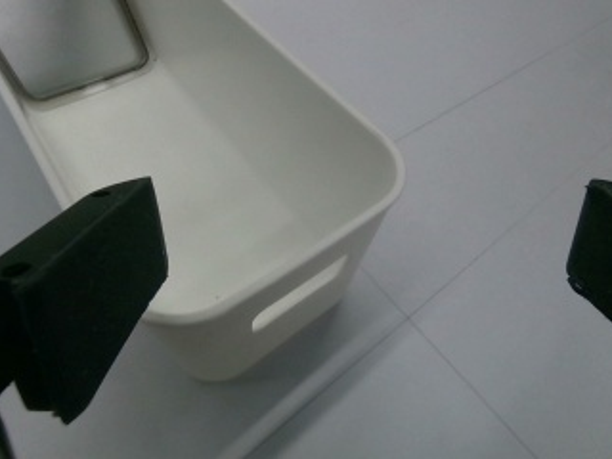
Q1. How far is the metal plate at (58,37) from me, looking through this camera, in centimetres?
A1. I'd say 26.1 cm.

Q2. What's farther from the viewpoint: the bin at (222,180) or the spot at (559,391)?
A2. The bin at (222,180) is farther.

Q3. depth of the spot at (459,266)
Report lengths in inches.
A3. 8.9 in or so.

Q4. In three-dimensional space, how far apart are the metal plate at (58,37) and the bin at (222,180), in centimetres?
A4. That's roughly 13.4 cm.

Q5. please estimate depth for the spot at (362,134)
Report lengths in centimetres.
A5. The spot at (362,134) sits about 15.0 cm away.

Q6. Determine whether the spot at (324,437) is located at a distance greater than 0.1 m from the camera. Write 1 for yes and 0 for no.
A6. 1

